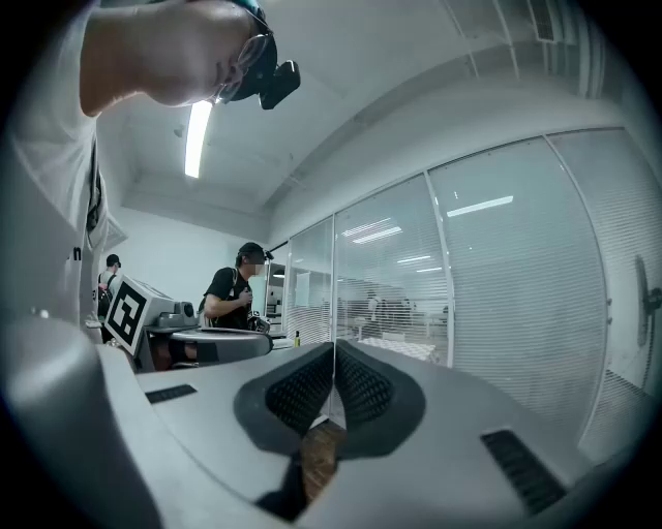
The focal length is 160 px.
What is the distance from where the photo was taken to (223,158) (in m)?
2.005

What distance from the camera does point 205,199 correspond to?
2.520 metres

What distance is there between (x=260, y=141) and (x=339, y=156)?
120.2 cm

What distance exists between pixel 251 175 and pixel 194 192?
1.315 meters

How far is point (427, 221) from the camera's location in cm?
104.0

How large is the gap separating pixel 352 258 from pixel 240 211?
110.21 inches

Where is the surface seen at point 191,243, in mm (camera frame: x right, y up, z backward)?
(-2592, 385, -2303)

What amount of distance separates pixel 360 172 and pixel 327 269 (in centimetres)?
117.2

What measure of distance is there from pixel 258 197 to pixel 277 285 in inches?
75.23

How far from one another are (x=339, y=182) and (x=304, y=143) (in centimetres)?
83.4

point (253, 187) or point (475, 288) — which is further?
point (253, 187)

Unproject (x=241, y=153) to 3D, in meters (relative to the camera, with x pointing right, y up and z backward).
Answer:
(-1.450, 1.769, -1.981)

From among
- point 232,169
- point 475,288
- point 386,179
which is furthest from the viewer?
point 232,169

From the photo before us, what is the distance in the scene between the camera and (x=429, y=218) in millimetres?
1030

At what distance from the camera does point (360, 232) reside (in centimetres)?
149.0

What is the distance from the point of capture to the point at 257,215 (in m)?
3.175

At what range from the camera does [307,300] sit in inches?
74.54

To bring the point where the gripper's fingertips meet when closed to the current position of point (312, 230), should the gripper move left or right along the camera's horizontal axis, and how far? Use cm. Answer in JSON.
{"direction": "left", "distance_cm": 25.7}

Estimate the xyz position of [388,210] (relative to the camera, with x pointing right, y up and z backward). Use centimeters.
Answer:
(49.4, 47.8, -130.1)

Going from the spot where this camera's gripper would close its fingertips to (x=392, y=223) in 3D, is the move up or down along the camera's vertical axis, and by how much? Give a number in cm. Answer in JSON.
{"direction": "up", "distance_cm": 39.6}

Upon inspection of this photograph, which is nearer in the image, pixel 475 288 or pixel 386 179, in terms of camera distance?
pixel 475 288

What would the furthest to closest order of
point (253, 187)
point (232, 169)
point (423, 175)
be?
point (253, 187)
point (232, 169)
point (423, 175)

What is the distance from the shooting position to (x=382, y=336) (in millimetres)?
1147

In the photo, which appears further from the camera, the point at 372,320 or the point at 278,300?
the point at 278,300

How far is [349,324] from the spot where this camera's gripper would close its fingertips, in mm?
1398

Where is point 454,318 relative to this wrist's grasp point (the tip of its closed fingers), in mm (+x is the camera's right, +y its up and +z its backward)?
(772, -290, -700)

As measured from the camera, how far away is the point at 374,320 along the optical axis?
47.97 inches
